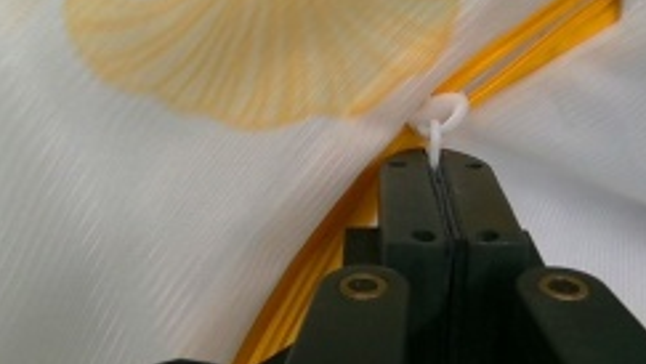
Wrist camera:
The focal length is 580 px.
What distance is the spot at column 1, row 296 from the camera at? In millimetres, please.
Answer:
109
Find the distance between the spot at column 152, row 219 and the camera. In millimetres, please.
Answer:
106
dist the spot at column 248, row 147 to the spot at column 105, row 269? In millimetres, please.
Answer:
32
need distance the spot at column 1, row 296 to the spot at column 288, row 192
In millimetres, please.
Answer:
55
